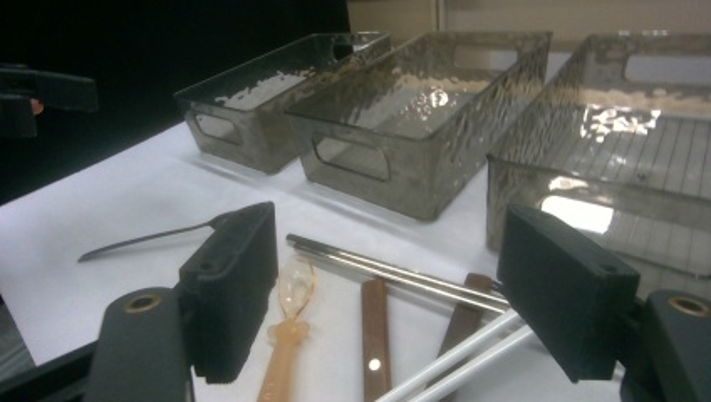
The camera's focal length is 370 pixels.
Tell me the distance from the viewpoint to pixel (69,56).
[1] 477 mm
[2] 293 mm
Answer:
1
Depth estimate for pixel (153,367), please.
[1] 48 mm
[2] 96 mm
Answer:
1
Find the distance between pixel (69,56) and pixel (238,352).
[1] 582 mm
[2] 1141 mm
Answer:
1
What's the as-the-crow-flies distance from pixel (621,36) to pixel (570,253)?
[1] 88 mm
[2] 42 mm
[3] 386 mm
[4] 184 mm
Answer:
3
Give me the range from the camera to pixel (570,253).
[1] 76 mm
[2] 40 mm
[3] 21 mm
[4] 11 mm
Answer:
1
